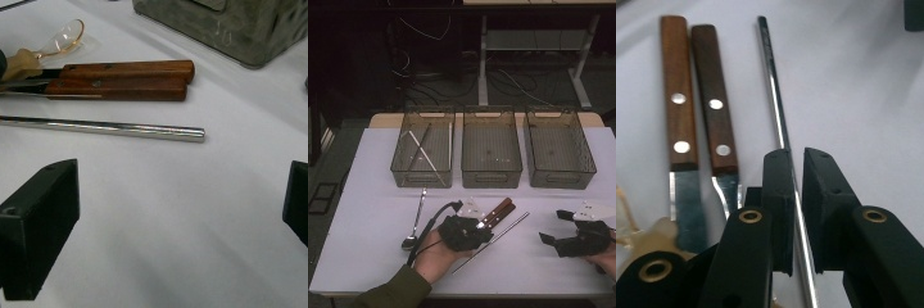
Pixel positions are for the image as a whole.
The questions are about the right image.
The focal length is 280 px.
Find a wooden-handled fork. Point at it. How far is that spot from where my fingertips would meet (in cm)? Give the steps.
Where the fingertips would meet: at (793, 172), depth ≈ 11.4 cm
Wooden-handled fork: at (711, 96), depth ≈ 14.5 cm
Ahead = object depth − fingertip depth = 14.5 − 11.4 = 3.1 cm
Right of the fingertips ≈ -4.0 cm
Down from the fingertips ≈ -3.7 cm
Distance = √(ahead² + right² + down²) = √(3.1² + (-4.0)² + (-3.7)²) = 6.3 cm
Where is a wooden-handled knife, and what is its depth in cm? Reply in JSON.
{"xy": [678, 90], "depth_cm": 14.3}
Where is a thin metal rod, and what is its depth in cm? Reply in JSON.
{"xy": [774, 84], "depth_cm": 16.9}
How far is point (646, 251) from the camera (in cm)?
9.0
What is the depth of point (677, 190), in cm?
12.6
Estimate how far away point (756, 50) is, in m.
0.181
